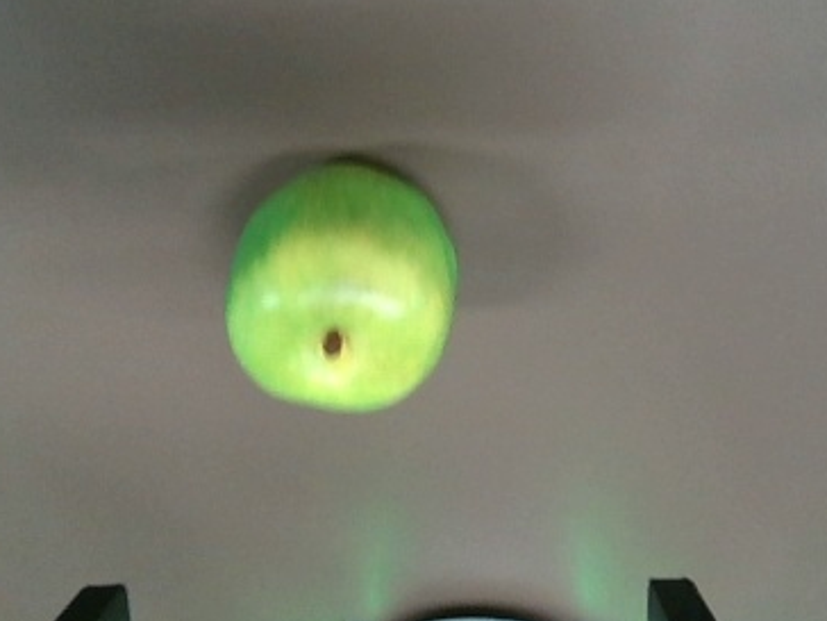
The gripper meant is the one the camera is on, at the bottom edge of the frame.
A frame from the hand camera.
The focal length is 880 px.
- Wrist camera up/down from the gripper axis toward the apple: Up.
- L/R of the apple w.r.t. gripper: Left.
- the apple offset from the jaw tips along pointing direction: 11 cm.
